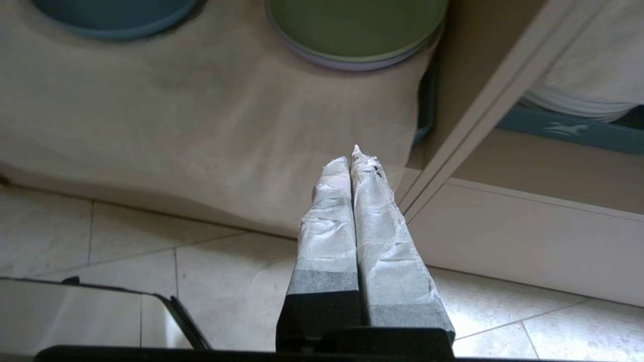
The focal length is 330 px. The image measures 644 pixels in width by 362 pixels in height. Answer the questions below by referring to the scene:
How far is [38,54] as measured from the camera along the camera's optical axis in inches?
13.85

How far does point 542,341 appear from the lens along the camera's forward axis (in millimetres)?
723

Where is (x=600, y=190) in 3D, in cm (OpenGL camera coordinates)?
(34.6, -1.1, -40.5)

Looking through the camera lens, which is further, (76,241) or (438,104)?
(76,241)

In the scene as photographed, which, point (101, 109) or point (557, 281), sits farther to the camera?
point (557, 281)

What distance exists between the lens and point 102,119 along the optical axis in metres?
0.394

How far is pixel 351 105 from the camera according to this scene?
353mm

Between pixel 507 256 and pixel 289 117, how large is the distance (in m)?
0.493

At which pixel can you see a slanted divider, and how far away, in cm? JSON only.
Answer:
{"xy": [483, 116], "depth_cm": 29.1}

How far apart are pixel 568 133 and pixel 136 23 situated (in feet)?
1.787

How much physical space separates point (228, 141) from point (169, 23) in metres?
0.147

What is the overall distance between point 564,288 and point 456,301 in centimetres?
25.0

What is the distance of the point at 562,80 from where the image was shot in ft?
1.148

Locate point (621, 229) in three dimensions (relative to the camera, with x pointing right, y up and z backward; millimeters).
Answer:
(400, -65, -437)

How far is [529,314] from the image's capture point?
0.742 meters

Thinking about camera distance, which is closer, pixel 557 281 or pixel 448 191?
pixel 448 191

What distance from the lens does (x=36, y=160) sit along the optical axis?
19.86 inches

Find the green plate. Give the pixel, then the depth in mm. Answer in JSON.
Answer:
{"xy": [352, 24], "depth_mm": 373}

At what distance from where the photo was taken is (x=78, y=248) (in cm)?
71.7
